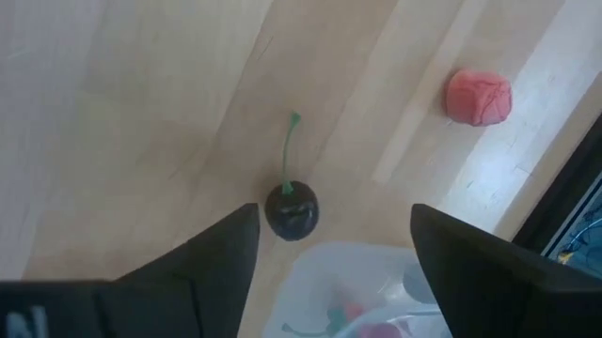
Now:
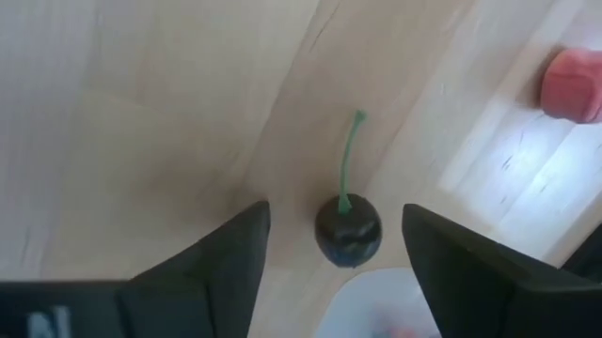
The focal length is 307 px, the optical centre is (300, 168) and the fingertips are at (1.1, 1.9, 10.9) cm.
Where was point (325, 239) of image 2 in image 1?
[274, 216]
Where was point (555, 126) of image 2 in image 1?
[463, 130]
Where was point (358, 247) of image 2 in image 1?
[299, 220]
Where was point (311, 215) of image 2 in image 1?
[263, 198]
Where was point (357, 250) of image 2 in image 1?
[299, 223]
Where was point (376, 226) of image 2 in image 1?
[316, 206]
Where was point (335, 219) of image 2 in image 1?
[279, 198]
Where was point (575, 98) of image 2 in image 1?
[469, 108]
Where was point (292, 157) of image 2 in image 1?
[245, 150]
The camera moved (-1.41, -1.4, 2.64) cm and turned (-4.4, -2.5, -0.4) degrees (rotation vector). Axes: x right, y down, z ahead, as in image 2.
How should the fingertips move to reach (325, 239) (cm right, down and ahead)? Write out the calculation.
Match in image 1: (274, 216)
Lens distortion: small
With the camera's turn undone = (274, 216) rotated by (4.4, 2.5, 0.4) degrees = (287, 192)
Disparity in y = 192 - 239 = -47 px
Pixels from centre = 192 - 168 = 24 px
Depth = (focal length × move down - pixels from centre × move ahead) / disparity = (307 × (-1.4) - 24 × 2.64) / (-47) = (-429.8 - 63.36) / (-47) = -493.16 / (-47) = 10.5 cm
Right of the camera = (x - centre x) × depth / focal length = (325 - 300) × 10.5 / 307 = 0.9 cm
Down from the camera = (y - centre y) × depth / focal length = (239 - 168) × 10.5 / 307 = 2.4 cm
From the fingertips = (right, down, depth) - fingertips = (0.9, 2.4, 10.5) - (1.1, 1.9, 10.9) = (-0.2, 0.5, -0.4) cm
Is that point where the fingertips would close? yes
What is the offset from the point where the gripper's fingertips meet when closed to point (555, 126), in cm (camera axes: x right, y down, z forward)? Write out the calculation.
Match in image 1: (463, 130)
Lens distortion: small
With the camera's turn undone = (463, 130) rotated by (4.4, 2.5, 0.4) degrees = (483, 106)
Disparity in x = 483 - 555 = -72 px
Pixels from centre = 483 - 300 = 183 px
Depth = (focal length × move right - pixels from centre × move ahead) / disparity = (307 × (-1.41) - 183 × 2.64) / (-72) = (-432.87 - 483.12) / (-72) = -915.99 / (-72) = 12.7 cm
Right of the camera ≈ 10.7 cm
Down from the camera ≈ -1.8 cm
From the fingertips = (right, down, depth) - fingertips = (10.7, -1.8, 12.7) - (1.1, 1.9, 10.9) = (9.6, -3.7, 1.8) cm
Is that point where the fingertips would close? no
